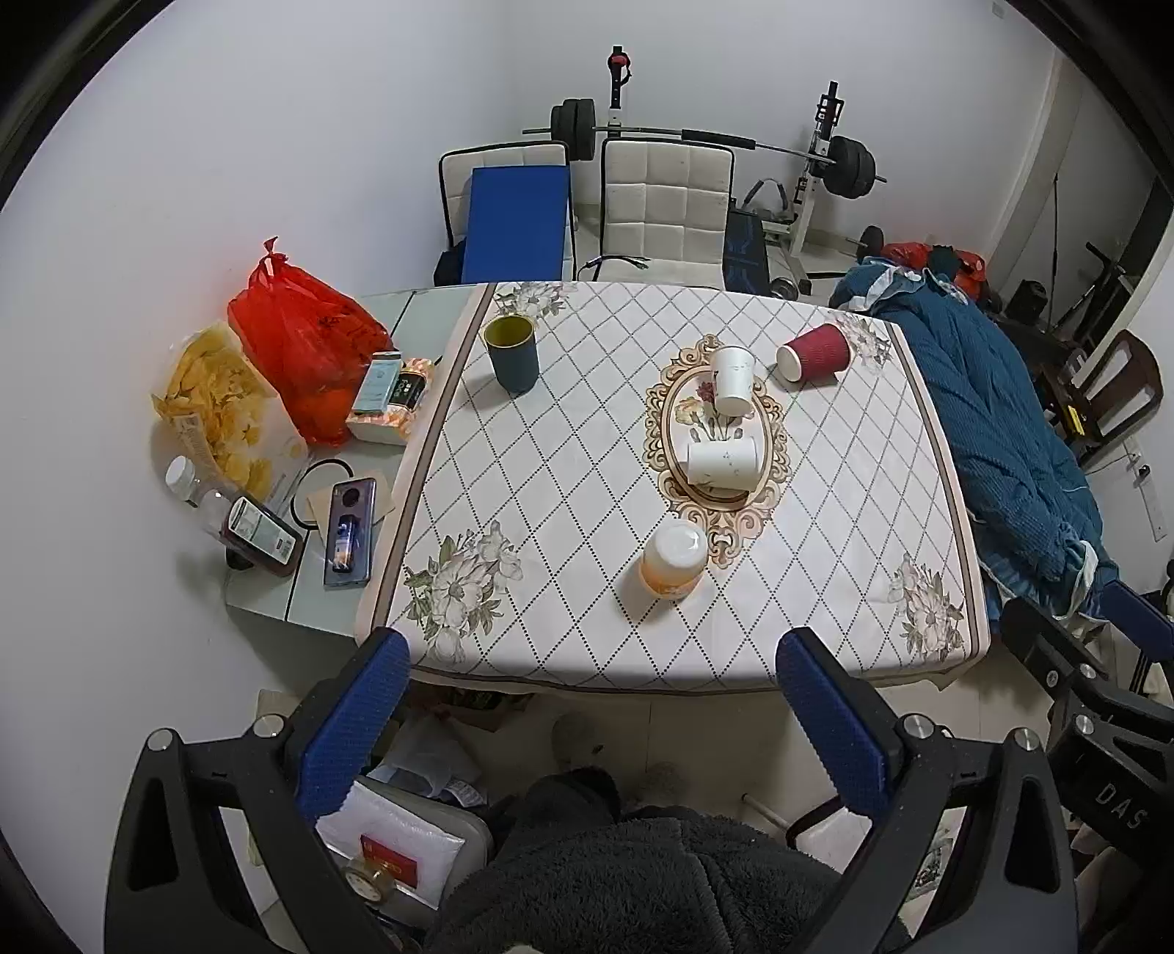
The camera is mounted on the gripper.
Q: How wide is the dark teal cup at pixel <511, 339> where the fingers would close on it (metres)? Reply in plain English.
A: The physical width of the dark teal cup at pixel <511, 339> comes out to 0.065 m.
Q: How much distance separates the camera from the white cup at pixel <731, 362> (metres)? Reply in plain English.
A: The white cup at pixel <731, 362> has a depth from the camera of 0.610 m.
Q: How far from the white cup at pixel <731, 362> is the blue quilt at pixel <955, 336> (metres)? Reply in plain English.
A: The actual distance between the blue quilt at pixel <955, 336> and the white cup at pixel <731, 362> is close to 1.449 m.
Q: Find the depth of the blue quilt. Measure in metres. Reply in plain English.
A: The distance from the camera to the blue quilt is 1.245 m.
